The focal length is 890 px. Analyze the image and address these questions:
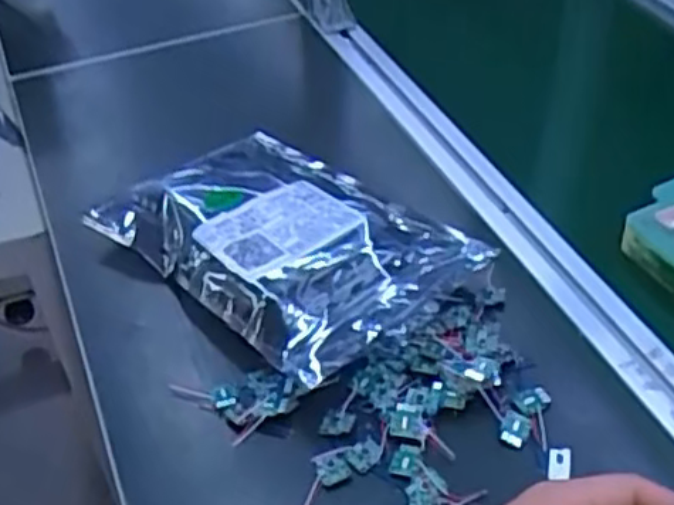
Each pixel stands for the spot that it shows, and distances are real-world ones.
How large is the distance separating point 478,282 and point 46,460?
3.678ft

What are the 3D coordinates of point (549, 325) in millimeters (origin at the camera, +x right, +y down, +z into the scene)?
(140, 48, 577)

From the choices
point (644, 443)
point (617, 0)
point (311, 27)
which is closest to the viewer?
point (644, 443)

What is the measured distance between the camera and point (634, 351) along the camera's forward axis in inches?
22.06

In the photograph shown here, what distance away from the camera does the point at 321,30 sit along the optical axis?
0.91 metres

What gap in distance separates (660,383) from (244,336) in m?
0.26

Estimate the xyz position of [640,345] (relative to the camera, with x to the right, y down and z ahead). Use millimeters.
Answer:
(194, 59, 558)

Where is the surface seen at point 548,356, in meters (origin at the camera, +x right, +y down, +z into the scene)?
(0.134, 0.066, 0.558)

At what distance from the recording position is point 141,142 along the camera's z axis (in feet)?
4.35

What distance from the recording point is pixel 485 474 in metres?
0.49

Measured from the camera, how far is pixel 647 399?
1.719ft

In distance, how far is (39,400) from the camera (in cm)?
152.0

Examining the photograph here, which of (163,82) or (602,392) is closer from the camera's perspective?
(602,392)

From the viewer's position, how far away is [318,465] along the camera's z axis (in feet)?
1.64

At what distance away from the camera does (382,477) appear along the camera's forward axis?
1.636 ft

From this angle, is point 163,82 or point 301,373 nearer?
point 301,373

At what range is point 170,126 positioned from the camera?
127.2 cm

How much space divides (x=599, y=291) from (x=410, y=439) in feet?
0.61

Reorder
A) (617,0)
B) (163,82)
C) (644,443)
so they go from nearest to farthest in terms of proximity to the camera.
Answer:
1. (644,443)
2. (617,0)
3. (163,82)

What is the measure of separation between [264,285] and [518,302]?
0.17 m

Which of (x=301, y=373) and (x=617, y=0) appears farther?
(x=617, y=0)

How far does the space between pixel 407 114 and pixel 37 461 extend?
1015mm

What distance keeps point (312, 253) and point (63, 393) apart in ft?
3.55
